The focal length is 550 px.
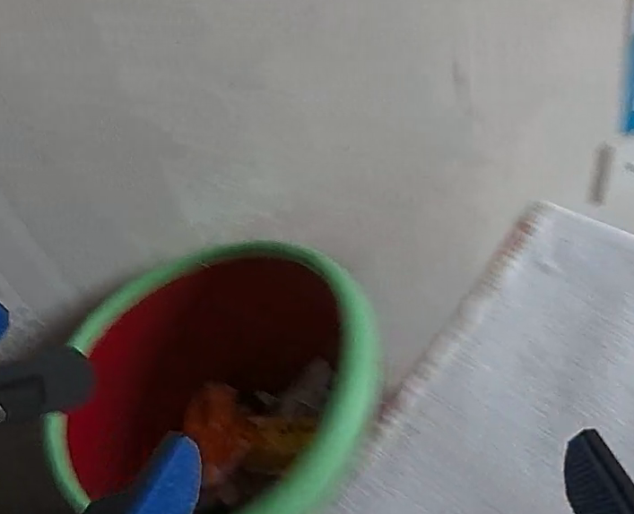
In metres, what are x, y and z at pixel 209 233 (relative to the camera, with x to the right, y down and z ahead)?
(-0.093, -0.021, 0.473)

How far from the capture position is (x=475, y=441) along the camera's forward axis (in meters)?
0.301

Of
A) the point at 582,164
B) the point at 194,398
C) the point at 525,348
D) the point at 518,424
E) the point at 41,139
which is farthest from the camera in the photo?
the point at 582,164

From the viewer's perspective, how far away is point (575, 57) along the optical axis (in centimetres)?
45.0

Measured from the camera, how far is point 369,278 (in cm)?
57.0

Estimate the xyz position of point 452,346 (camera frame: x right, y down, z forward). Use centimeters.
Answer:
(8.7, 5.8, 34.7)

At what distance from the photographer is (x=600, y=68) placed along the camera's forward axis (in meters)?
0.464

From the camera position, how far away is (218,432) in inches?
17.95

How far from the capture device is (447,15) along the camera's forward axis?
0.395 meters

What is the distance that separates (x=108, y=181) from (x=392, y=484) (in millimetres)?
304

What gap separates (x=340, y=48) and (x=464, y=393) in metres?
0.261

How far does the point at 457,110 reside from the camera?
46.0 cm

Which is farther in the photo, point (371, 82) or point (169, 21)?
point (371, 82)

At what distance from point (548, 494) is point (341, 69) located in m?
0.329

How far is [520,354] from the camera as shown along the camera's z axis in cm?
33.1

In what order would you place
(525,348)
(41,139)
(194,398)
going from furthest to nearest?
(194,398)
(41,139)
(525,348)

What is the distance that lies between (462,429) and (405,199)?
0.258 m

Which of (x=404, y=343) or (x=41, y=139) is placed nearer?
(x=41, y=139)

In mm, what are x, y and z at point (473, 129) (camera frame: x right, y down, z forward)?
(139, -117, 477)

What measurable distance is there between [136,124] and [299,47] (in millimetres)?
131

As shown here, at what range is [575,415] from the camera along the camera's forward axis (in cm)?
29.4

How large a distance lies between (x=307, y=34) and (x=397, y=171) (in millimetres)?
160
